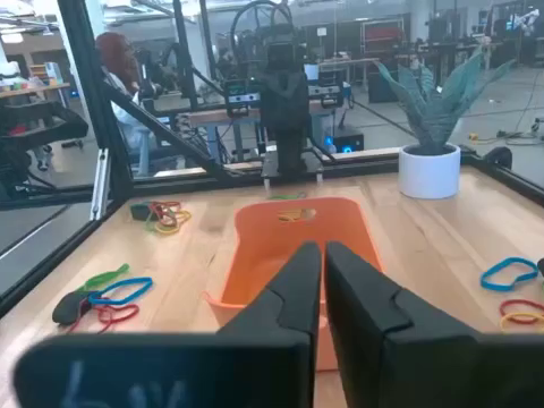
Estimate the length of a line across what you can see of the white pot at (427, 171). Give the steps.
Physical size ≈ 9.3 cm
Edge pixels: (399, 171), (459, 171)
Apparent size = 459 − 399 = 60 px
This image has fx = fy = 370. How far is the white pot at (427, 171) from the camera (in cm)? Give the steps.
Depth = focal length × physical size ÷ apparent size = 370 × 9.3 ÷ 60 = 57.4 cm
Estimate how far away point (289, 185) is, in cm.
74.5
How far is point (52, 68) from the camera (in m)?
3.772
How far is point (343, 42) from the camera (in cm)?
352.3
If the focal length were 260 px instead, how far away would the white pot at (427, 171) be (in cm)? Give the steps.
Depth = focal length × physical size ÷ apparent size = 260 × 9.3 ÷ 60 = 40.3 cm
